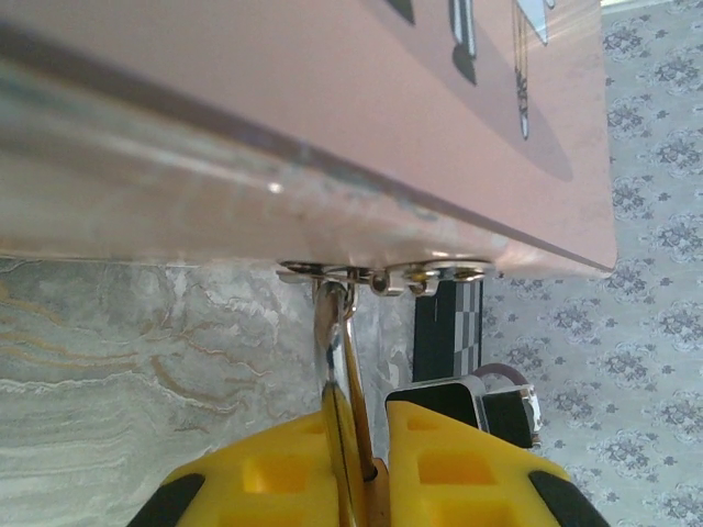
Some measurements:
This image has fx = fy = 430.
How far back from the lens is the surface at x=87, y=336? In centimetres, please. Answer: around 12.7 centimetres
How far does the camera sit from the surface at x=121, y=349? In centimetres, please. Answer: around 13.8 centimetres
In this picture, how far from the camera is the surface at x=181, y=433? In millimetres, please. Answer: around 163 millimetres
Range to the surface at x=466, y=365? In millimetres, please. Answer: around 469 millimetres
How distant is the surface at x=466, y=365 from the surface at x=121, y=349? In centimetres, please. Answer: around 39.6 centimetres
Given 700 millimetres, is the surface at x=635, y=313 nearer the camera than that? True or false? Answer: true
